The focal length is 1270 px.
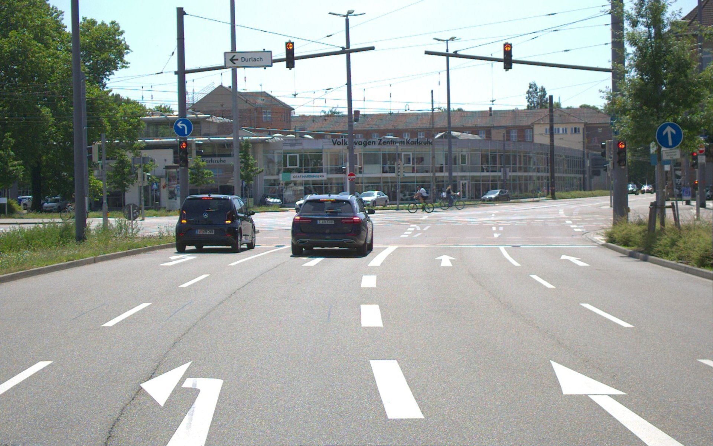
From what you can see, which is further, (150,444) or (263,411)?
(263,411)

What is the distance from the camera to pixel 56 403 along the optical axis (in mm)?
9475

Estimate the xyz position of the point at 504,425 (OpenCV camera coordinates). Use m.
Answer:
(1.03, 1.40, 8.66)

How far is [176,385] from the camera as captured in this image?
33.8ft

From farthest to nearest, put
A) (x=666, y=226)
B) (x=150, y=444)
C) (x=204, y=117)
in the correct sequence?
(x=204, y=117) → (x=666, y=226) → (x=150, y=444)

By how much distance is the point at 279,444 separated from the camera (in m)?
7.84

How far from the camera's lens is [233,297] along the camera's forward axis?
18.4m

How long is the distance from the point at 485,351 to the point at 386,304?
513 centimetres

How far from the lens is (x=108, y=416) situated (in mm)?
8796

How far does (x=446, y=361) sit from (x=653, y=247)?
2122cm

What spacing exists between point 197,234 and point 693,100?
12.8m

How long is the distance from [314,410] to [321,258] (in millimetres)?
19805

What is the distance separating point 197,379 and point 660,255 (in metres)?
19.8

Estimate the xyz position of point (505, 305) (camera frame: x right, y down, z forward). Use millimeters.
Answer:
(2098, 1197, 17614)

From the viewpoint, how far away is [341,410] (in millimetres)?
9180

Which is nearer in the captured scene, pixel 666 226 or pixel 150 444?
pixel 150 444

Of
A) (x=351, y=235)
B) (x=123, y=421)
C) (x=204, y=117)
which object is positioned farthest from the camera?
(x=204, y=117)

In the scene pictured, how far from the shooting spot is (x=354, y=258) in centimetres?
2913

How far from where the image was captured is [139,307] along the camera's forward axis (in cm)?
1682

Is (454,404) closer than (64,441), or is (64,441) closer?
(64,441)

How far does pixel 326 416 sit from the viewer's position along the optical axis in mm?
8931

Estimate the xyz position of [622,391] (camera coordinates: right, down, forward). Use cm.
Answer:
(214, 136, 1013)

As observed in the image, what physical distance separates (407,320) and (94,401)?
6540mm
